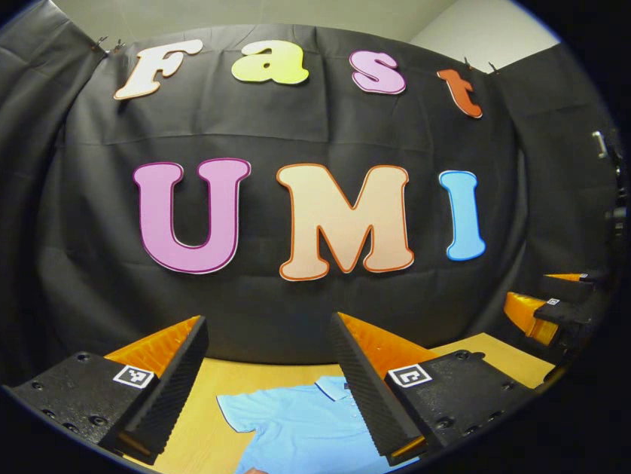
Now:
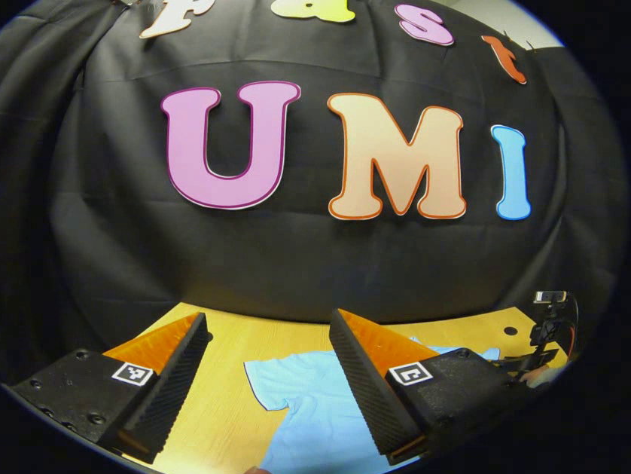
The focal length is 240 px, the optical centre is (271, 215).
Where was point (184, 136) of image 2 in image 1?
[154, 208]
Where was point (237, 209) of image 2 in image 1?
[201, 274]
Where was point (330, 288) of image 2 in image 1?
[288, 337]
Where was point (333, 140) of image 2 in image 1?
[282, 211]
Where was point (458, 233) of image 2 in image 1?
[408, 281]
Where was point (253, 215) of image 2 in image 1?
[215, 279]
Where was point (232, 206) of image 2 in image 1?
[197, 271]
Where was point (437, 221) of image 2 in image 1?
[385, 273]
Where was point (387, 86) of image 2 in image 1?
[334, 150]
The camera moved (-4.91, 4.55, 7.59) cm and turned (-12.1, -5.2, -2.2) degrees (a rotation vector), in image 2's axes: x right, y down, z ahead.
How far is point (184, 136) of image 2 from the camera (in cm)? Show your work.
Match in image 1: (154, 208)
Lens distortion: too large to triangulate
Depth by eye ~ 48.6 cm
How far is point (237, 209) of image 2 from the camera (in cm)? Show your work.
Match in image 1: (201, 274)
Lens distortion: too large to triangulate
Depth by eye ~ 50.2 cm
